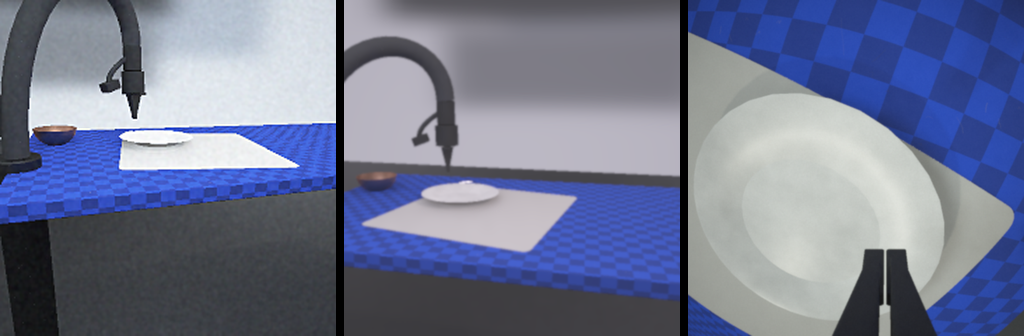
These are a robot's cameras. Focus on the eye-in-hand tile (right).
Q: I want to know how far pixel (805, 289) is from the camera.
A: About 18.2 centimeters.
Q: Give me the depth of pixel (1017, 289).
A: About 16.5 centimeters.
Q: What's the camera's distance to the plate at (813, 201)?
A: About 15.2 centimeters.
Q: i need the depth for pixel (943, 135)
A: About 12.9 centimeters.
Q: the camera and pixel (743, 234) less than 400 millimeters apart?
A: Yes.
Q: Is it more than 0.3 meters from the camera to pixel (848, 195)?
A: No.
